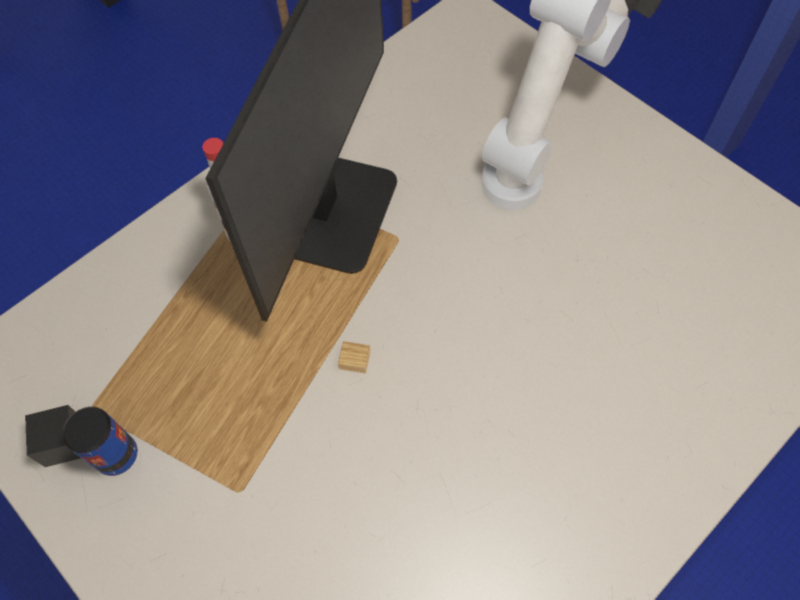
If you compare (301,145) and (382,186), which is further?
(382,186)

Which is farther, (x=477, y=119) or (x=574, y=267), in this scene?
(x=477, y=119)

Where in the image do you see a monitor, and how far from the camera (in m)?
(303, 152), 1.101 m

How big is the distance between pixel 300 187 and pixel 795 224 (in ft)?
2.76

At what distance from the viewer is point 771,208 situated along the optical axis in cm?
134.8

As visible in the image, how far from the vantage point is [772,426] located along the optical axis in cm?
116.7

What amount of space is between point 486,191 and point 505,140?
4.56 inches

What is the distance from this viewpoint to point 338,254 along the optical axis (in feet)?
4.30

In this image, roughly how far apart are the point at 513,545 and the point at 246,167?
0.63 meters

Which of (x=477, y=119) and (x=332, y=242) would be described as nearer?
(x=332, y=242)

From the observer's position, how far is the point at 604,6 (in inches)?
43.87

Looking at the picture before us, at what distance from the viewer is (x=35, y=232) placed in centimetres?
236.9

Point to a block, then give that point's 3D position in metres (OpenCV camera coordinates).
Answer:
(48, 436), at (-0.502, 0.195, 1.120)

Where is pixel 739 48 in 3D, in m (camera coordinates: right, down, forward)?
(1.152, -0.853, 2.658)

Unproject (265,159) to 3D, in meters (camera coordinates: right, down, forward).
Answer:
(-0.166, -0.174, 0.969)

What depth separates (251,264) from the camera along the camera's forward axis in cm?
101.6

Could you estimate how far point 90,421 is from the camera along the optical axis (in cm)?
106.5

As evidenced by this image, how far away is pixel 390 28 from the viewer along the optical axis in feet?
8.98

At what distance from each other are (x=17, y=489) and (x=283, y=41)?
753mm
